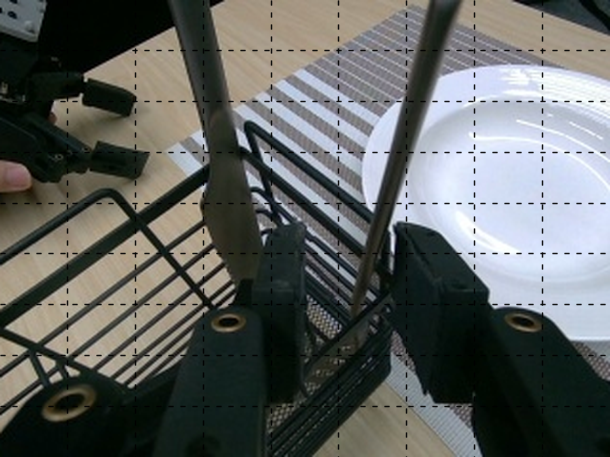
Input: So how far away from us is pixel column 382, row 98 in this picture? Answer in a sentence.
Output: The z-distance from the camera to pixel column 382, row 98 is 35.4 centimetres.
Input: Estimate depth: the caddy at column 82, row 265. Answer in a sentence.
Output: The caddy at column 82, row 265 appears at a camera distance of 13.6 centimetres.
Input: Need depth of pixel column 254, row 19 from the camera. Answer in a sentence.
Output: Pixel column 254, row 19 lies at roughly 45.4 centimetres from the camera.
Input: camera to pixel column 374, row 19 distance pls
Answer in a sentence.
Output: The estimated depth of pixel column 374, row 19 from the camera is 42.5 centimetres.
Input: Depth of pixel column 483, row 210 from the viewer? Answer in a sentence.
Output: The scene depth at pixel column 483, row 210 is 26.9 centimetres.
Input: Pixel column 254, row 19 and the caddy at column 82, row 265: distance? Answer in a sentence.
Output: The Euclidean distance from pixel column 254, row 19 to the caddy at column 82, row 265 measures 40.0 centimetres.
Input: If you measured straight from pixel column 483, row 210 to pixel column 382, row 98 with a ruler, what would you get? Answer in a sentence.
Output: In the real scene, pixel column 483, row 210 and pixel column 382, row 98 are separated by 14.0 centimetres, point to point.
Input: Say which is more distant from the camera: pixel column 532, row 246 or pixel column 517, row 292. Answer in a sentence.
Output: Out of pixel column 532, row 246 and pixel column 517, row 292, the one further from the camera is pixel column 532, row 246.
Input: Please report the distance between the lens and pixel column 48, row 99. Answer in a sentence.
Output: Pixel column 48, row 99 is at a depth of 32.9 centimetres.
